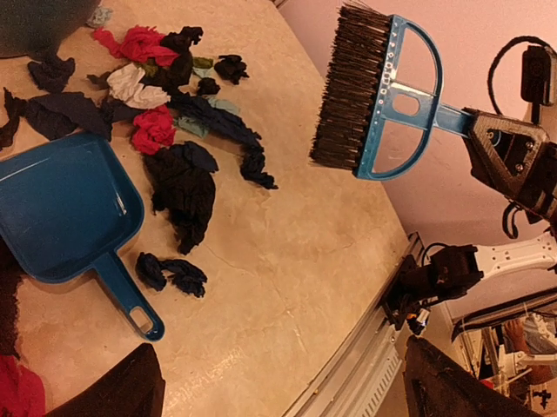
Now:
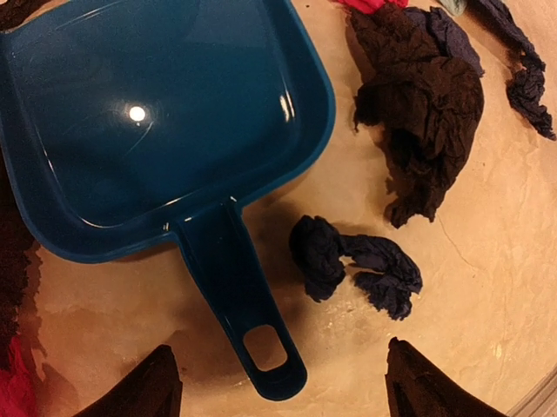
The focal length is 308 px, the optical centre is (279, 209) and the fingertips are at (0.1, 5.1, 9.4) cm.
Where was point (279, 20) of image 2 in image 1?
[113, 168]
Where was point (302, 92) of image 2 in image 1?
[128, 201]
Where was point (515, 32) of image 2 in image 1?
[243, 134]
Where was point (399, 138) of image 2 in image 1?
[175, 213]
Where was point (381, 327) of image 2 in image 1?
[192, 302]
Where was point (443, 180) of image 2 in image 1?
[200, 227]
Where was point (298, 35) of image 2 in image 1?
[121, 173]
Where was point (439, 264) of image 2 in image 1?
[217, 270]
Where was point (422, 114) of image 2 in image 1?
[181, 199]
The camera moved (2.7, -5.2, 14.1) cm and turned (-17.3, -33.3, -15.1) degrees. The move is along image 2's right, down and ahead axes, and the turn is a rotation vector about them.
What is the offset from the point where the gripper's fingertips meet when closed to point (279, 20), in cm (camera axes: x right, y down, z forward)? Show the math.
Match in image 1: (113, 168)
Lens distortion: too large to triangulate
Estimated depth ≈ 11.0 cm
Right of the camera ≈ 0.0 cm
Down from the camera ≈ -7.7 cm
Offset = (right, down, depth) − fingertips = (0.0, -7.7, 11.0) − (0.1, 5.1, 9.4) = (-0.1, -12.8, 1.6) cm
If I closed now, would that point be between the fingertips? no
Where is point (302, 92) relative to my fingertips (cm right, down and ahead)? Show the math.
Match in image 1: (128, 201)
Lens distortion: too large to triangulate
Estimated depth ≈ 11.3 cm
Right of the camera ≈ 0.9 cm
Down from the camera ≈ -4.5 cm
Offset = (right, down, depth) − fingertips = (0.9, -4.5, 11.3) − (0.1, 5.1, 9.4) = (0.8, -9.6, 1.9) cm
If I closed now, would that point be between the fingertips? no
